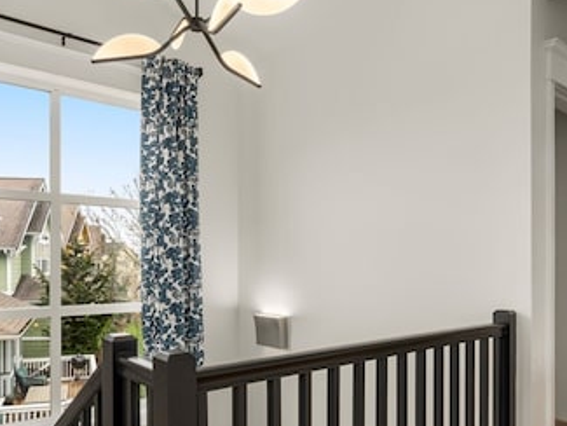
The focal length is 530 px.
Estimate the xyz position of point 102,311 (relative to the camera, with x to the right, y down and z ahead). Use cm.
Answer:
(-118, 64, 335)

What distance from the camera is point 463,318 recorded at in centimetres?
268

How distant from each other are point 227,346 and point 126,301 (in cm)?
85

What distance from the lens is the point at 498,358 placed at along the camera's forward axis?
7.82 ft

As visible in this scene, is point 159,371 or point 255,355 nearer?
point 159,371

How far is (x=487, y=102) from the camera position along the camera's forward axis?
2665 millimetres

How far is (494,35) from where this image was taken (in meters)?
2.68

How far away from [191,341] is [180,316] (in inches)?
8.0

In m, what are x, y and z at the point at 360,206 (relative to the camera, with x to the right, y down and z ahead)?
(0.45, -0.02, 3.23)

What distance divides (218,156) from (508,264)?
7.08 ft

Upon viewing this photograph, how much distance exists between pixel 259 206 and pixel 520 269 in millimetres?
1977

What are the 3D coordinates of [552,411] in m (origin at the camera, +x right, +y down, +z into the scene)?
(1.24, 0.93, 2.48)

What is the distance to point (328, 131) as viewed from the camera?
3.49 metres

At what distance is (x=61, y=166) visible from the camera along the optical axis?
10.8 feet

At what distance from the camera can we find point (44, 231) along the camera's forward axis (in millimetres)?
3177

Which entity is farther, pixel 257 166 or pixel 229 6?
pixel 257 166

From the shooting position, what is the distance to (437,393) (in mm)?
2122

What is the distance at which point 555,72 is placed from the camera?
106 inches

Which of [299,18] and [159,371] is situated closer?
[159,371]

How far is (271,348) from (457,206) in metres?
1.66

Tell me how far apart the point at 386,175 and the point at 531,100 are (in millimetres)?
840

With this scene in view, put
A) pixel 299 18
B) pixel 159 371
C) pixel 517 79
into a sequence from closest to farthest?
pixel 159 371, pixel 517 79, pixel 299 18

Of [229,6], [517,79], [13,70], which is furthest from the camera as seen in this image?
[13,70]
